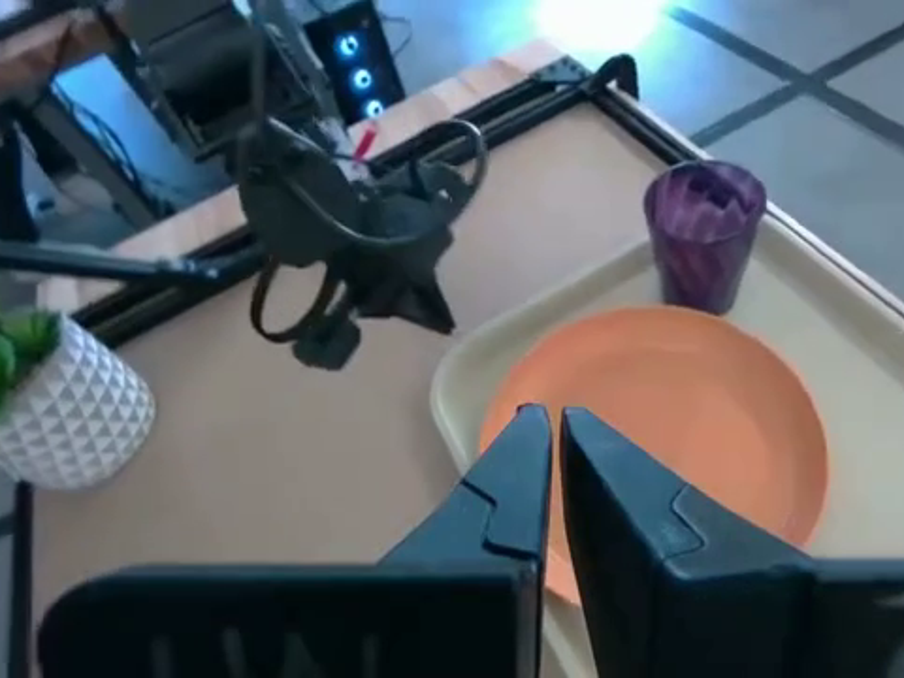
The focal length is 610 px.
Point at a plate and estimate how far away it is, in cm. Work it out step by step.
Location: (680, 379)
Opposite edges: (521, 360), (826, 452)
Apparent size = √((826 − 521)² + (452 − 360)²) = 319 px
Actual size ≈ 23.9 cm
Distance = focal length × actual size ÷ apparent size = 610 × 23.9 ÷ 319 = 45.7 cm
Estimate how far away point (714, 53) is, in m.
2.186
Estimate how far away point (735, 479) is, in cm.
45.1
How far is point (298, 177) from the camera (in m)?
0.332
